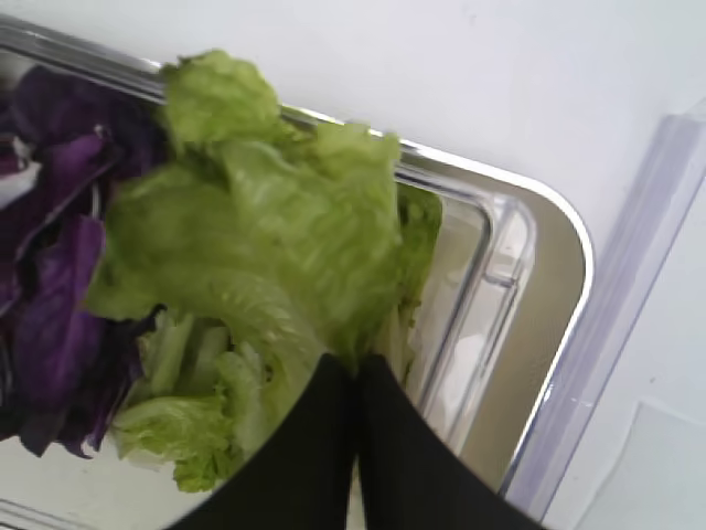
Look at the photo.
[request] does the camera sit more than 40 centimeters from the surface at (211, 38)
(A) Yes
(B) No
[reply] (B)
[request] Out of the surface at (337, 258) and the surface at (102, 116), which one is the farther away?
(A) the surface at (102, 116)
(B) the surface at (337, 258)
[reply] (A)
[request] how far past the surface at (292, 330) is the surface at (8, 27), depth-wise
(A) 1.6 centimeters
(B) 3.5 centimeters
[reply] (B)
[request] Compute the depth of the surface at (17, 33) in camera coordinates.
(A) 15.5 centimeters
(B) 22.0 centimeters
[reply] (A)
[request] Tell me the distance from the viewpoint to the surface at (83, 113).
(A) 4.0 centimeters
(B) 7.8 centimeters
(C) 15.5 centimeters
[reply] (C)
